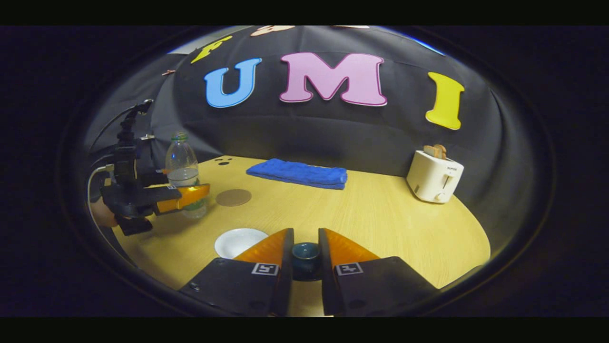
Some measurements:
line length the surface at (394,93) to the bottle located at (181,164)	64cm
the surface at (410,221) camera depth	31cm
folded blue towel pixel	(299,173)
wooden table (x, y)	(380,219)
